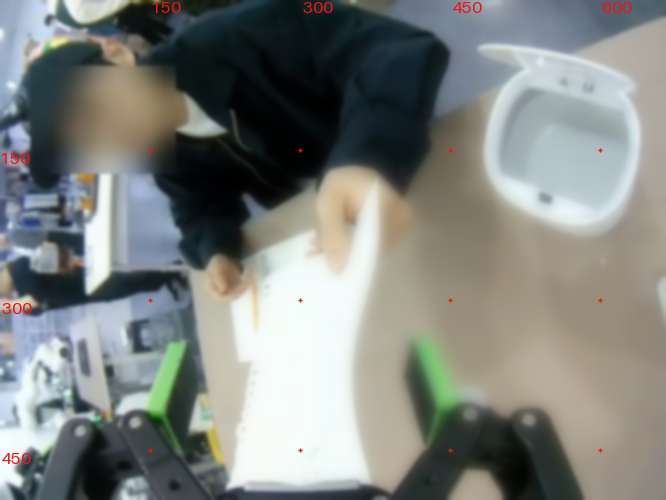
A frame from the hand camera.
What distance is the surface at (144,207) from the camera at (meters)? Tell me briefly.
About 3.37 metres from the camera.
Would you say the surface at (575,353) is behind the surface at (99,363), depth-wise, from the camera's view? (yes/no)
No
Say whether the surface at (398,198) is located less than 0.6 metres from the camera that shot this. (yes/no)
Yes
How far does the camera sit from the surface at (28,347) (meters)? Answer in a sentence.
The depth is 4.23 metres.
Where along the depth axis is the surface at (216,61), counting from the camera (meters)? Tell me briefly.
Looks like 0.47 metres.
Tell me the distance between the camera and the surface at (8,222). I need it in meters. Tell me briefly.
Around 3.53 metres.
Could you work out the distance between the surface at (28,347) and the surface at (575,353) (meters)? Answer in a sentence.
It's about 6.30 metres.
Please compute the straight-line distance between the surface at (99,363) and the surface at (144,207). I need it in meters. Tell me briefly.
Somewhere around 1.95 metres.
